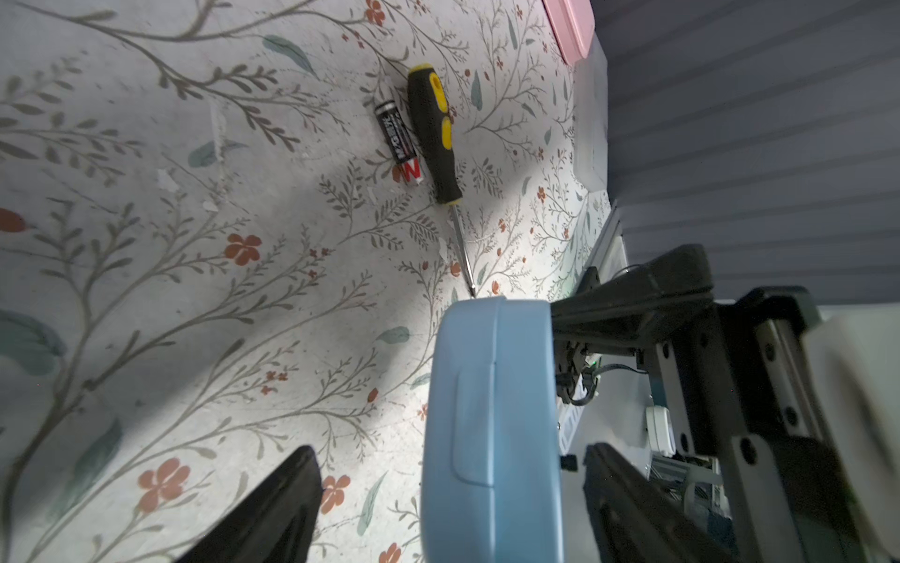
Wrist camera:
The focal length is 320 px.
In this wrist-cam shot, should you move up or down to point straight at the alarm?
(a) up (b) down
a
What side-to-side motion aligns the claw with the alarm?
0.9 cm to the right
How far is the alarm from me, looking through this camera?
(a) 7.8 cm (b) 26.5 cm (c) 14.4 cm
a
